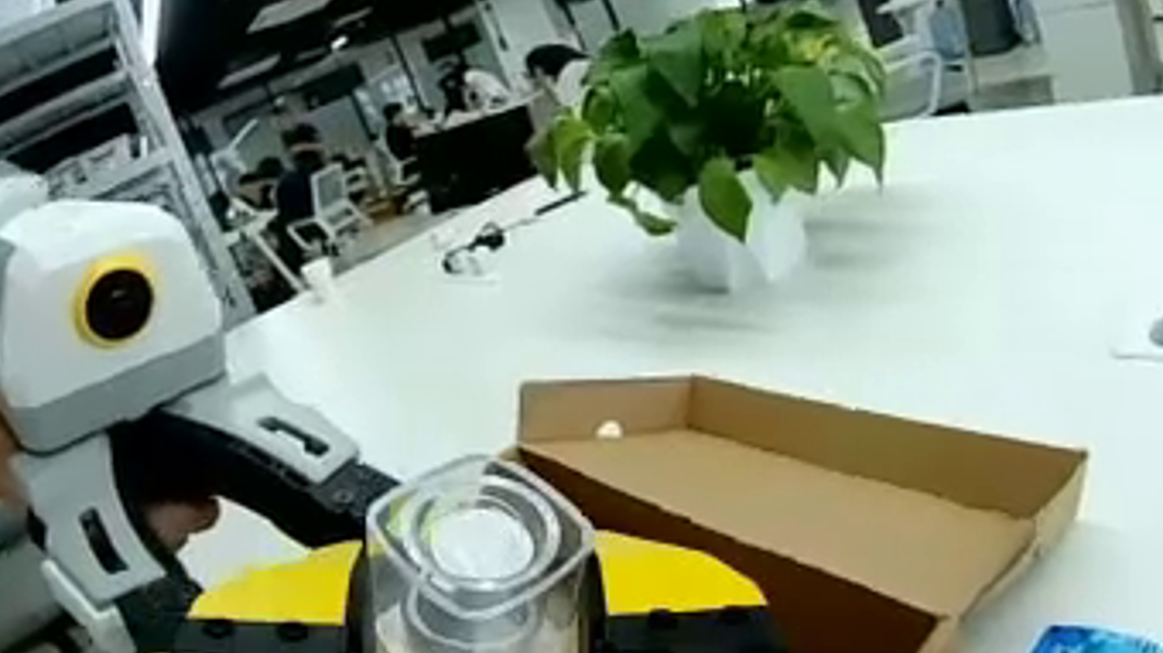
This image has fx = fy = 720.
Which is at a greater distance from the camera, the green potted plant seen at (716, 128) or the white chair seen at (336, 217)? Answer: white chair
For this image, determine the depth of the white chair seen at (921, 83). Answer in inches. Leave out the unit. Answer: 94
